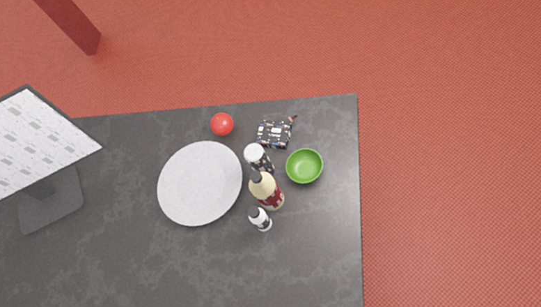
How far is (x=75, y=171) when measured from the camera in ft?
4.890

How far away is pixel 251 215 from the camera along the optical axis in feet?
3.843

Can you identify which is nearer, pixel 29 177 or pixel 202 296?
pixel 202 296

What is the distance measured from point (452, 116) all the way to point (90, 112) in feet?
6.363

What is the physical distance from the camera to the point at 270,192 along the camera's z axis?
1.177 m

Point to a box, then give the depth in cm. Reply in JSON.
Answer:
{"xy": [273, 134], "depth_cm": 134.8}

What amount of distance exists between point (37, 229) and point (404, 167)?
1.469 m

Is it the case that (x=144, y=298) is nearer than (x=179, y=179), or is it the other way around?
(x=144, y=298)

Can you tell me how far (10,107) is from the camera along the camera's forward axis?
1.116 meters

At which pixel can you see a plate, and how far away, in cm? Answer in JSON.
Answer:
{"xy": [199, 183], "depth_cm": 136.7}

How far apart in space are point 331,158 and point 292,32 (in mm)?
1425

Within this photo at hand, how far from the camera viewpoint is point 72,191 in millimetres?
1462

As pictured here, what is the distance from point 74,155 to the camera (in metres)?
1.347

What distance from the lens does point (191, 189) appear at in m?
1.365

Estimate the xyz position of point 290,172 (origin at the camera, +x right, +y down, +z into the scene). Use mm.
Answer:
(56, 53, 1295)

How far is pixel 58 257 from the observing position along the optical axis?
1.384 m

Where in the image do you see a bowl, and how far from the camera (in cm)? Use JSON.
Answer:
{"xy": [304, 165], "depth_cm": 130.7}

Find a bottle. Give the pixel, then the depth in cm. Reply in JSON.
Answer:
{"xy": [259, 218], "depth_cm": 118.5}

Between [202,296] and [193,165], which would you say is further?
[193,165]

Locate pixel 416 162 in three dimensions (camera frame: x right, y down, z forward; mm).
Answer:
(645, 42, 2071)

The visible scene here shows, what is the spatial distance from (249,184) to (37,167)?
625mm
